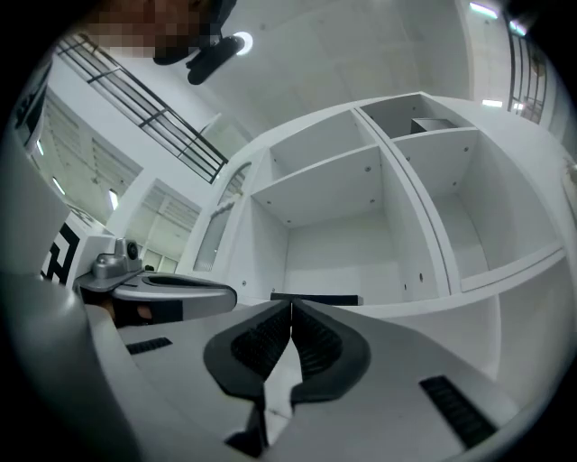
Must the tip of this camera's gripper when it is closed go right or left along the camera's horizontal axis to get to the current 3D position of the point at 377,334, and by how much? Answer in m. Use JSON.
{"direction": "right", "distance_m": 0.048}

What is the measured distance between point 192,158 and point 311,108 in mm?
2942

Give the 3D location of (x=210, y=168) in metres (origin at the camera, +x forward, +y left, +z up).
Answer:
(2.460, 1.675, 1.322)

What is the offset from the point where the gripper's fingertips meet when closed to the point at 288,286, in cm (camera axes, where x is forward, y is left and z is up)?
(37.7, 0.3, -15.0)

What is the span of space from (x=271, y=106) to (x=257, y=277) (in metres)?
3.948

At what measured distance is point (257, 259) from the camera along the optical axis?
414 millimetres

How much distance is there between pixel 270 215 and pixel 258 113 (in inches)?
149.89

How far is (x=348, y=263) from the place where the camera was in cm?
40.9

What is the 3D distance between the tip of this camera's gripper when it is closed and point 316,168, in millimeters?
319

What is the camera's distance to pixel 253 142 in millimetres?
2161

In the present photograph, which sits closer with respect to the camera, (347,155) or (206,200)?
(347,155)

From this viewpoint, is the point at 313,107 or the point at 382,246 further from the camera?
the point at 313,107

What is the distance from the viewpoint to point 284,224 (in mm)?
581

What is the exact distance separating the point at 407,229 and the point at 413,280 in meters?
0.097

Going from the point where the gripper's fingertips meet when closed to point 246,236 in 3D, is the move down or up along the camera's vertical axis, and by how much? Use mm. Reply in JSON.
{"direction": "up", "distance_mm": 37}

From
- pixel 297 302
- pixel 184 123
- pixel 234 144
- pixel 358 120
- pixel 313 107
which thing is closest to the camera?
pixel 297 302

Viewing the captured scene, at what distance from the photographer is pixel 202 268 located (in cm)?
39.7

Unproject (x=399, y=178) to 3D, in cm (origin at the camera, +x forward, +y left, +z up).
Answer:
(19.1, -19.0, 9.3)

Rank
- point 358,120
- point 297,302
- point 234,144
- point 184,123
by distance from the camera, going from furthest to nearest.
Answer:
point 234,144 > point 184,123 > point 358,120 > point 297,302

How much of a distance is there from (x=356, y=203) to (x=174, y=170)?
248.5 centimetres

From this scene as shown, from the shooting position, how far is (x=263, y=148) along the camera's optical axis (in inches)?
24.08

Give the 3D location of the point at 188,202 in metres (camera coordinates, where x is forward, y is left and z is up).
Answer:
(1.843, 1.612, 0.459)

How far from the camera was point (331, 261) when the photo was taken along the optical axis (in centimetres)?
44.5

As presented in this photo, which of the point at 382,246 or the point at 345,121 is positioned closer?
the point at 382,246

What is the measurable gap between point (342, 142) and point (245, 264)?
62.8 cm

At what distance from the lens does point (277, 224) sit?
543 mm

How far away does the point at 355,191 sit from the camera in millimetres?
378
